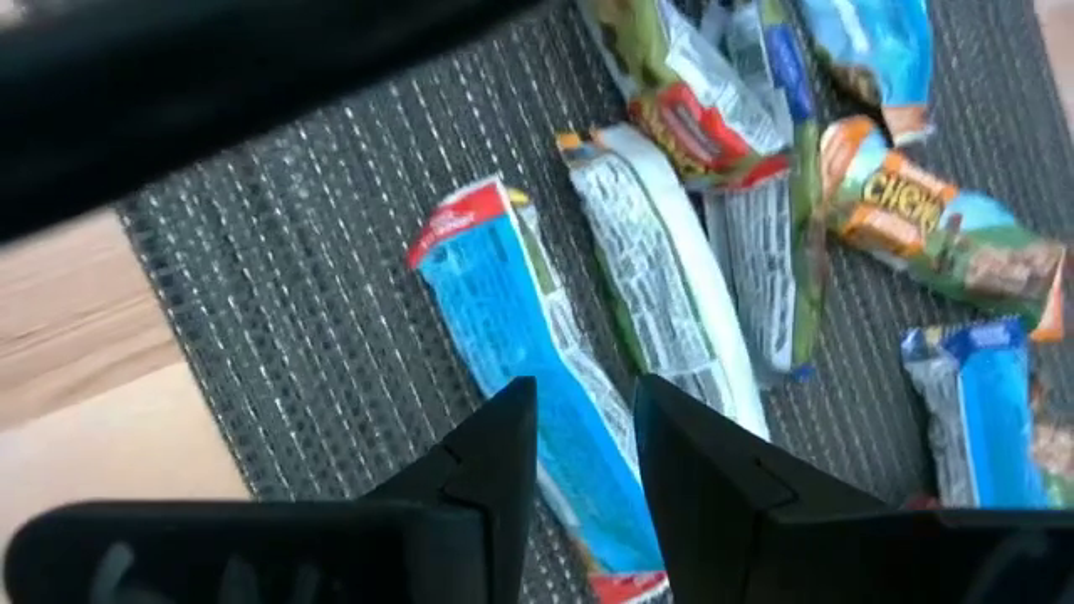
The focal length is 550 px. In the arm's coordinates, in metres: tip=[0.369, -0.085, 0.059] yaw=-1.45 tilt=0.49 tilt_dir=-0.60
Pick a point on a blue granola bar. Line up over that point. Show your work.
Blue granola bar: pixel (522, 363)
Where the gripper would land: (507, 371)
Error right in the image ≈ 0.000 m
Error up in the image ≈ 0.004 m
Image right, in the arm's axes = (cos(yaw), sin(yaw)) = (cos(-1.45), sin(-1.45)) = (0.121, -0.993)
Image up, in the arm's axes = (-sin(yaw), cos(yaw)) = (0.993, 0.121)
Move = error right × image right + error up × image up = 0.000 × (0.121, -0.993) + 0.004 × (0.993, 0.121) = (0.004, 0.000) m
Target = tip + move = (0.369, -0.085) + (0.004, 0.000) = (0.373, -0.085) m
Length of the move = √(0.004² + 0.000²) = 0.004 m
Lined up before the move (within 0.02 m)? 0.004 < 0.02, so yes
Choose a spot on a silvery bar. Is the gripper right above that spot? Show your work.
Silvery bar: pixel (660, 275)
Where the gripper would land: (507, 371)
Error right in the image ≈ 0.043 m
Error up in the image ≈ 0.029 m
Image right, in the arm's axes = (cos(yaw), sin(yaw)) = (cos(-1.45), sin(-1.45)) = (0.121, -0.993)
Image up, in the arm's axes = (-sin(yaw), cos(yaw)) = (0.993, 0.121)
Move = error right × image right + error up × image up = 0.043 × (0.121, -0.993) + 0.029 × (0.993, 0.121) = (0.034, -0.039) m
Target = tip + move = (0.369, -0.085) + (0.034, -0.039) = (0.403, -0.124) m
Length of the move = √(0.034² + (-0.039)²) = 0.052 m
Lined up (within 0.02 m)? 0.052 ≥ 0.02, so no
